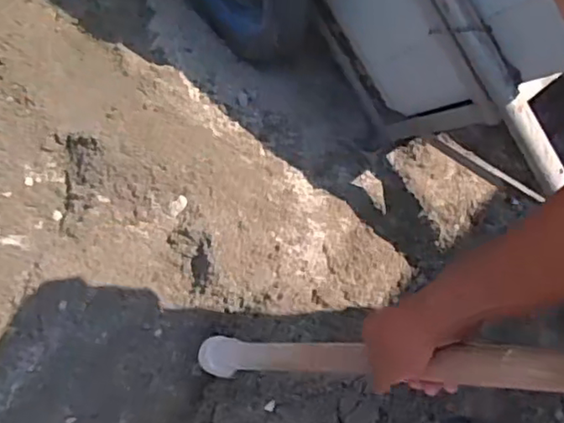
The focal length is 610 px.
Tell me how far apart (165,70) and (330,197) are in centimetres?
41.9

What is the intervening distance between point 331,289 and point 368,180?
0.24 metres

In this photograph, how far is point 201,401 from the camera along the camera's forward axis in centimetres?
95.9

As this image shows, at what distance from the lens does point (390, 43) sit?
1.10 m

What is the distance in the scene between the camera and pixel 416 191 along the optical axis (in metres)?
1.19

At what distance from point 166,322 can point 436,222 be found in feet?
1.71

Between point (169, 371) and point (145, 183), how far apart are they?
1.024ft

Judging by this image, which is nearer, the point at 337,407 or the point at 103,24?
the point at 337,407

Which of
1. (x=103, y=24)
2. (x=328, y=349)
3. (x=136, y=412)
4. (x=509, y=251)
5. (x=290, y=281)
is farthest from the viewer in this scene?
(x=103, y=24)

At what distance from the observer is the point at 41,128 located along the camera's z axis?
3.833 ft

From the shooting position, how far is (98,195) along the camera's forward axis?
1.06 meters

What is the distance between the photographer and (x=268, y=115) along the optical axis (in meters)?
1.22

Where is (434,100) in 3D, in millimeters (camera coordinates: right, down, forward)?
(267, -195, 1040)

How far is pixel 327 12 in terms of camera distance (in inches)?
45.34

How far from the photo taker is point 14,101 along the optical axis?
49.12 inches

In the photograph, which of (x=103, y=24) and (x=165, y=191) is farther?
(x=103, y=24)

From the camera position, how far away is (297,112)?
1230 millimetres

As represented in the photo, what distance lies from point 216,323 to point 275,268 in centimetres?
13.7

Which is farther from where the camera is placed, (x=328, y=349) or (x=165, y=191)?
(x=165, y=191)

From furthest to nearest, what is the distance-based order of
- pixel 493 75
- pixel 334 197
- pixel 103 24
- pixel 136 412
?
pixel 103 24 → pixel 334 197 → pixel 136 412 → pixel 493 75

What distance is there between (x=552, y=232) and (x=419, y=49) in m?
0.68

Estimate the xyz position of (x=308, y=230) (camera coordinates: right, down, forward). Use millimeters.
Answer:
(50, 32, 1130)

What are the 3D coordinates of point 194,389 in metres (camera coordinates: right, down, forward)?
(-0.134, 0.272, 0.984)
